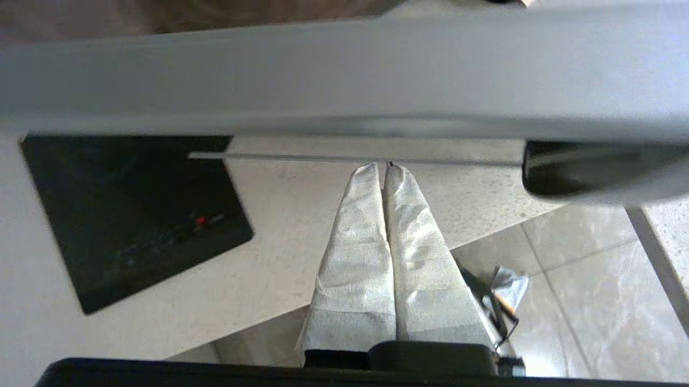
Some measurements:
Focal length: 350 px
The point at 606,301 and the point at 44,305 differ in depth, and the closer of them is the point at 44,305.
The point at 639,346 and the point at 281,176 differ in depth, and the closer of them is the point at 281,176.
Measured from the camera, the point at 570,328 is 108.0 centimeters away.
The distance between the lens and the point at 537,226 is 107.4 centimeters.
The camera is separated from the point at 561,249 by 106.3 centimeters.
